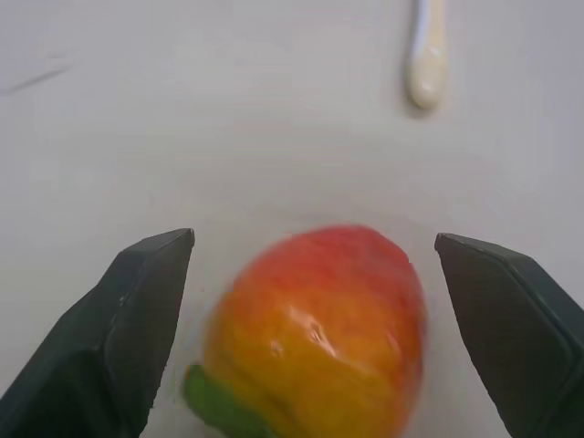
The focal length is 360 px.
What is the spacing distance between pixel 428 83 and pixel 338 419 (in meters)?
0.143

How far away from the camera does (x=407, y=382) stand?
81mm

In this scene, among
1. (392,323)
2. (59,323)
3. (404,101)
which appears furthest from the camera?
(404,101)

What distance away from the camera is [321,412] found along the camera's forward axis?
0.073m

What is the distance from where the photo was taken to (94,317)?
2.34 inches

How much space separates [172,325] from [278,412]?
30 millimetres

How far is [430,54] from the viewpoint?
0.548 ft

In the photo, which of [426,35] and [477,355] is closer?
[477,355]

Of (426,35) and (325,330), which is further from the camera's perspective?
(426,35)

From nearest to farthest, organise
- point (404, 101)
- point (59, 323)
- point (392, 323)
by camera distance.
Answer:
point (59, 323), point (392, 323), point (404, 101)

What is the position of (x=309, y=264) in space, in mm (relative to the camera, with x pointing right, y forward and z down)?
(4, 86, 10)

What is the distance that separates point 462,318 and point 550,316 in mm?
22

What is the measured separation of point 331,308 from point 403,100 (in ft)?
0.381

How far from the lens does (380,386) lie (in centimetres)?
7.4

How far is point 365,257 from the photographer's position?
0.295ft

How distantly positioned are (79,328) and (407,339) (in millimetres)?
67

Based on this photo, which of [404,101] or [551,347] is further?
[404,101]

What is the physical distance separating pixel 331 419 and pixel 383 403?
0.46 inches

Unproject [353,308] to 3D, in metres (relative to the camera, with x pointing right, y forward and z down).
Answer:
(0.014, 0.080, 0.020)

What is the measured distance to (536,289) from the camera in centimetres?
6.6

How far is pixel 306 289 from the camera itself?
8.2cm

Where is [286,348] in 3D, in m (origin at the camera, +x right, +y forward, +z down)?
(-0.001, 0.076, 0.027)

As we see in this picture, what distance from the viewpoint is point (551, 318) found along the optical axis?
0.061m
